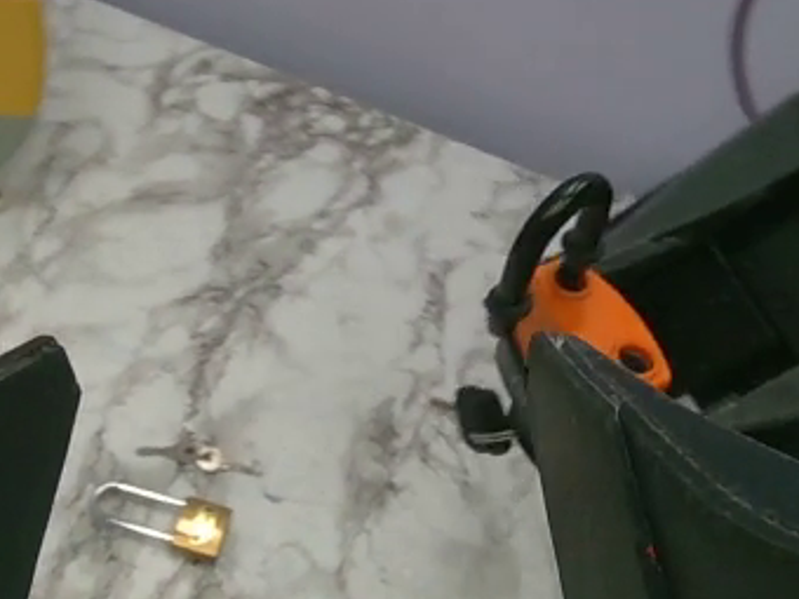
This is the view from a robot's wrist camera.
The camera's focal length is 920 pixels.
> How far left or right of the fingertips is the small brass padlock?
left: 6.6 cm
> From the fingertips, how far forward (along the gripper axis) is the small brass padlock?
11.1 cm
